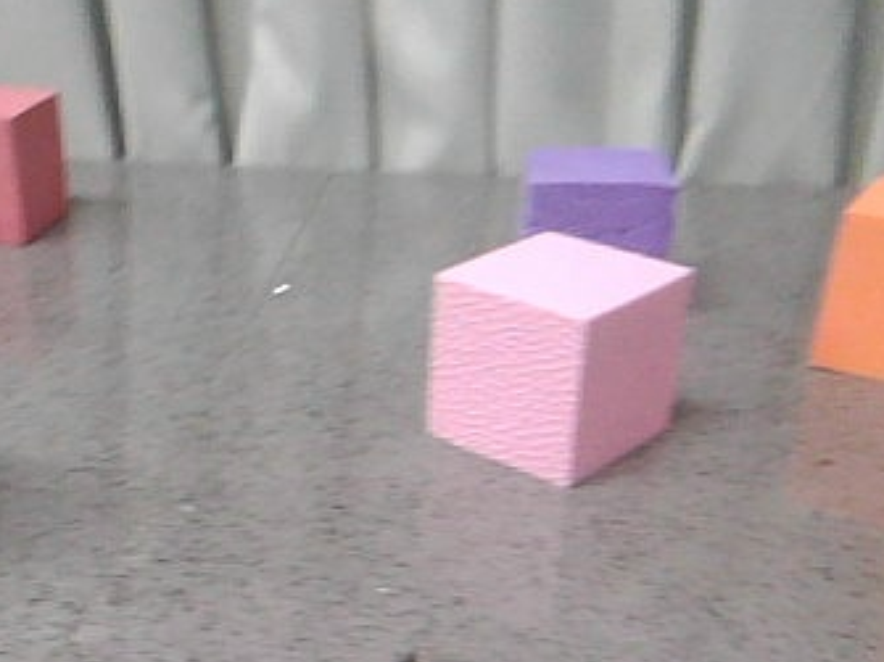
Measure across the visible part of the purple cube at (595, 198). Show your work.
Physical size ≈ 5.9 cm
Edges: (527, 194), (674, 204)
Size in the image = √((674 − 527)² + (204 − 194)²) = 147 px
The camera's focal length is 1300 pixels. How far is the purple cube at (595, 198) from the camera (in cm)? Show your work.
Distance = focal length × physical size / size in the image = 1300 × 5.9 / 147 = 52.2 cm
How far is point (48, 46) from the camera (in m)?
0.74
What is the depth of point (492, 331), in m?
0.42
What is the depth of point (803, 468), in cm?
43.6
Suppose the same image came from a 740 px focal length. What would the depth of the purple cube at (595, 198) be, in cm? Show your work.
Distance = focal length × physical size / size in the image = 740 × 5.9 / 147 = 29.7 cm
